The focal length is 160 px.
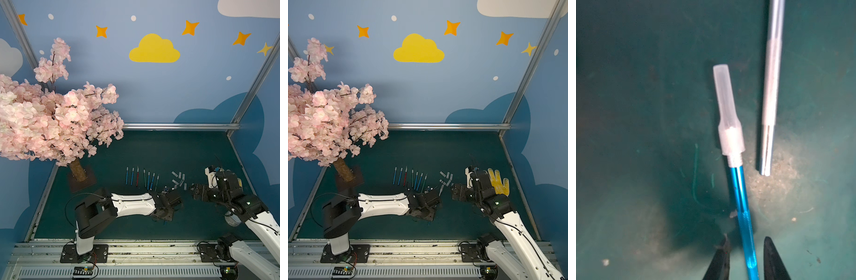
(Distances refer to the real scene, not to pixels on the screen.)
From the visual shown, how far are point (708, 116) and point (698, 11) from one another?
1.81 inches

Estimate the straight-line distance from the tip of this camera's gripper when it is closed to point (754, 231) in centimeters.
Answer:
1.3

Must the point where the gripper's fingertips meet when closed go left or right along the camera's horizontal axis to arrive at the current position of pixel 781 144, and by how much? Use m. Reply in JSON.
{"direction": "right", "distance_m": 0.022}

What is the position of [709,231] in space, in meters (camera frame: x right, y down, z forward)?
(-0.003, 0.054, 0.100)

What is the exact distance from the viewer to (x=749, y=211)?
9.5 centimetres

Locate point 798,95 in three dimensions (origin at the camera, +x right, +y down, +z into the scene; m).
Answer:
(0.049, -0.025, 0.088)

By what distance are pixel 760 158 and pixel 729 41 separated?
6.2 centimetres

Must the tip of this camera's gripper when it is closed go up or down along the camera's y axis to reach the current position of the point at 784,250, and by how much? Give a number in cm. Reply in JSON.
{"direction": "down", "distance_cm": 2.2}

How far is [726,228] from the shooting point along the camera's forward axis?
100 millimetres

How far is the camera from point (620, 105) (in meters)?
0.087

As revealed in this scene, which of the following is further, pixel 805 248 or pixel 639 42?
pixel 805 248

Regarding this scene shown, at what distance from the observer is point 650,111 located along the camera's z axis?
0.088m

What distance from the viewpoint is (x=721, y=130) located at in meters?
0.087

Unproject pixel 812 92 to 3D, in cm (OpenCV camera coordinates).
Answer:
(5.9, -2.7, 8.8)

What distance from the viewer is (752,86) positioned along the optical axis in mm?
87

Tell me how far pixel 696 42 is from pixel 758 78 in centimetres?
3.5

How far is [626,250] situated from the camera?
9.9 centimetres

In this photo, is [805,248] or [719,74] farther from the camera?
[805,248]

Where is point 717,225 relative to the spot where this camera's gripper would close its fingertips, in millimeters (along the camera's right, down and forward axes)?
(-17, -4, 9)

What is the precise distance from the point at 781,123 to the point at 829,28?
58 millimetres

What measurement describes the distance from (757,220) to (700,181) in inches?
1.79

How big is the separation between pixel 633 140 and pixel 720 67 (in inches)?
2.22

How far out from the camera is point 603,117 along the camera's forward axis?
0.088m

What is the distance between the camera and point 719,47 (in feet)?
0.274
